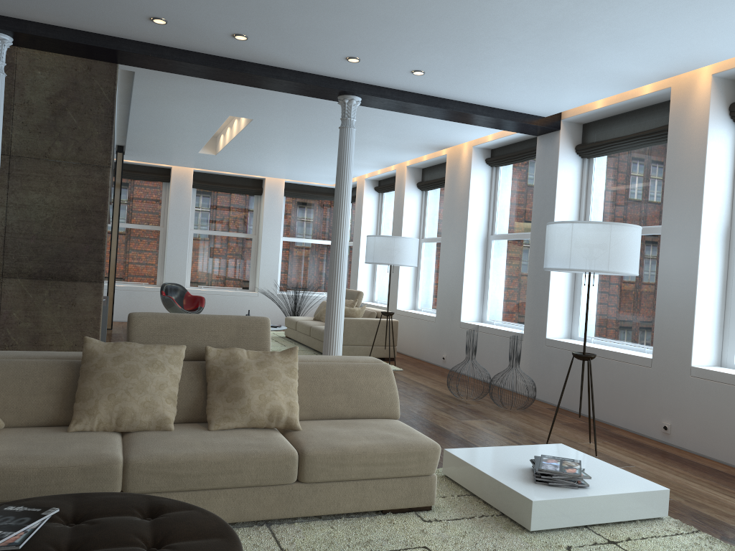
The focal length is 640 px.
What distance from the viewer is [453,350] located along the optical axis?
336 inches

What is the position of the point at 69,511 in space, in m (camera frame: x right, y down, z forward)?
(-1.03, 0.82, 2.20)

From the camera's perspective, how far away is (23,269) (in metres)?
5.30

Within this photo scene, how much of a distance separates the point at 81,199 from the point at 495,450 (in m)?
3.97

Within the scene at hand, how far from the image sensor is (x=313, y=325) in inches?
383

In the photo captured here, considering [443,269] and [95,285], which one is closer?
[95,285]

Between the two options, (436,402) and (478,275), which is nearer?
(436,402)

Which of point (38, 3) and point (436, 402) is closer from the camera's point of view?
point (38, 3)

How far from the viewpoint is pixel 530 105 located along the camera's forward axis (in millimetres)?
6286

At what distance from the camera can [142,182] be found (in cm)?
1235

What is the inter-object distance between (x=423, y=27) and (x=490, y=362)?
4411 millimetres

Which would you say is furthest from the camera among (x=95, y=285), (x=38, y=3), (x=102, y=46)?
(x=95, y=285)

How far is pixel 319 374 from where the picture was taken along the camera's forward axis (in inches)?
147

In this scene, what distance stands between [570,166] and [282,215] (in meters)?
7.34

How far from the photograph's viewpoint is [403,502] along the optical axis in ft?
10.7

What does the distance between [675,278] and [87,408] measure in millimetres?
4516

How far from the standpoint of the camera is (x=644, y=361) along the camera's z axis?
551 cm

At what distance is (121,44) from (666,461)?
17.4ft

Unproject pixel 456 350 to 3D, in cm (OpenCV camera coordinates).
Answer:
(119, 100, 848)

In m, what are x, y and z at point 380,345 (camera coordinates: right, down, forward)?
(0.18, 0.99, 9.01)

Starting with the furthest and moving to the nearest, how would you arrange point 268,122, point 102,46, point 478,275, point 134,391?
point 478,275
point 268,122
point 102,46
point 134,391

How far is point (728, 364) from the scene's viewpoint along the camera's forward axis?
5126mm

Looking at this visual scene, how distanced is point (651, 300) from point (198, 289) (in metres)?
8.91
